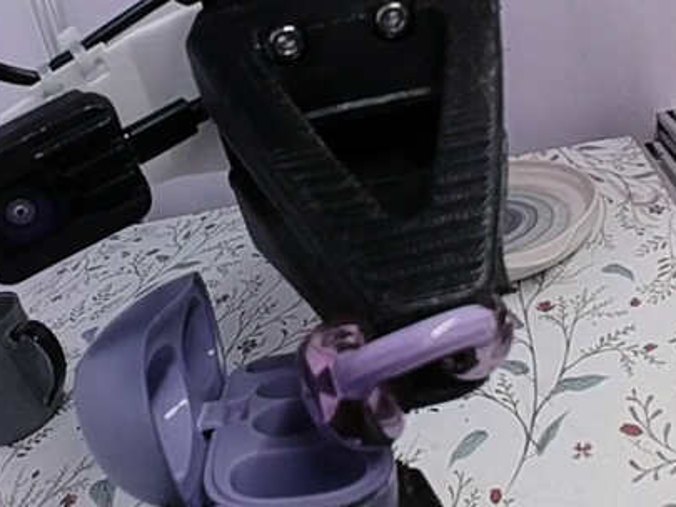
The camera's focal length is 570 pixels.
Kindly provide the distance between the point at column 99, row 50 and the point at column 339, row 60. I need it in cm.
Around 6.9 centimetres, point to point.
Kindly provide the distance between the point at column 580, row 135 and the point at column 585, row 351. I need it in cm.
Around 39.5 centimetres, point to point.
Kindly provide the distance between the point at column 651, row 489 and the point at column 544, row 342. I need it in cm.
Around 12.0 centimetres, point to point.
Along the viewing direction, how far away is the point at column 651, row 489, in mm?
202 millimetres from the camera.
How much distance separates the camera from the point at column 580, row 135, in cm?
Close to 61.0 centimetres.
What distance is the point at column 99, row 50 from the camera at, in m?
Close to 0.132 metres.
